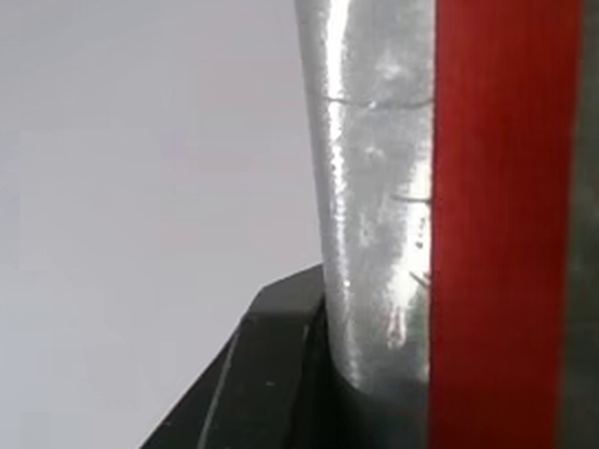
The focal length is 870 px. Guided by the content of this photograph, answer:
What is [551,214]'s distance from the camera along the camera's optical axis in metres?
0.060

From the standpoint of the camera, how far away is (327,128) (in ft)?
0.227

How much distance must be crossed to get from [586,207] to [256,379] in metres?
0.030

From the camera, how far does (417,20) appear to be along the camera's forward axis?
0.060 metres

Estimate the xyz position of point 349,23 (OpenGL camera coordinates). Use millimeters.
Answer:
(4, 15, -64)

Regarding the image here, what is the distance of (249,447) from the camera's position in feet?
0.213

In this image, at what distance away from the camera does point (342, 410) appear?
73mm

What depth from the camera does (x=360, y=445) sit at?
71mm

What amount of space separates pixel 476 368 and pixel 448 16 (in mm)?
26

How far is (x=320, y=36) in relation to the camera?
6.7 centimetres

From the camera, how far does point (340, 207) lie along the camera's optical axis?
0.068m

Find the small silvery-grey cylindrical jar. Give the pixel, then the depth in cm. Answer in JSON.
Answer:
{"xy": [556, 256], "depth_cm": 6.0}

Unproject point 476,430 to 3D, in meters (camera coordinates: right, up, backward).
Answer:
(0.013, -0.016, -0.064)
